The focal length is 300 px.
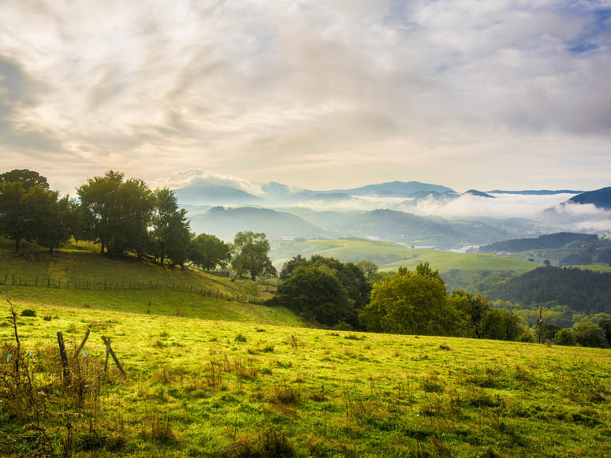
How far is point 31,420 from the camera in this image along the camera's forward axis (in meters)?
7.95

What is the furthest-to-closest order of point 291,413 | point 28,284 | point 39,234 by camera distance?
point 39,234 → point 28,284 → point 291,413

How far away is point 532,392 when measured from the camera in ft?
42.6

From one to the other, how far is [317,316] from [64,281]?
42.9 m

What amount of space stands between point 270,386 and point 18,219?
59.0 metres

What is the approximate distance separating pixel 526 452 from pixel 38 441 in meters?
12.5

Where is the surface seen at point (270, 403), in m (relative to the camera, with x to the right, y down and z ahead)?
(-1.22, 5.96, 10.34)

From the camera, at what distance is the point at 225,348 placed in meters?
18.1

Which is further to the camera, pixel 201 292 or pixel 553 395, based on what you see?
pixel 201 292

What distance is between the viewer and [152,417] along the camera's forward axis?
8.69 metres

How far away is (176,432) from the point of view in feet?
26.5

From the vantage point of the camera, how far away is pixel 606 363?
20.0 meters

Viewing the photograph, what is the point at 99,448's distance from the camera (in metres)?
7.26

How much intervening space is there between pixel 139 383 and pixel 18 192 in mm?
57932

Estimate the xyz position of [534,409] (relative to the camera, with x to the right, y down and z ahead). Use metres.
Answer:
(8.30, 6.56, 11.18)

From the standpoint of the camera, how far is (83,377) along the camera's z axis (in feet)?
31.7

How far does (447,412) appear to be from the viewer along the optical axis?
34.2 ft

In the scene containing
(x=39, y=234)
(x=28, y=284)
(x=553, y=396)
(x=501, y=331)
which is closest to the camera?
(x=553, y=396)

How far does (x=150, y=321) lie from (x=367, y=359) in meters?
19.1

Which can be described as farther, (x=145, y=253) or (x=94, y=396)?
(x=145, y=253)

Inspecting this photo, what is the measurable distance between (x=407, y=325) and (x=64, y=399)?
44.2m

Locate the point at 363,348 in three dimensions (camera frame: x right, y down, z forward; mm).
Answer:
(3921, 8236, 20885)
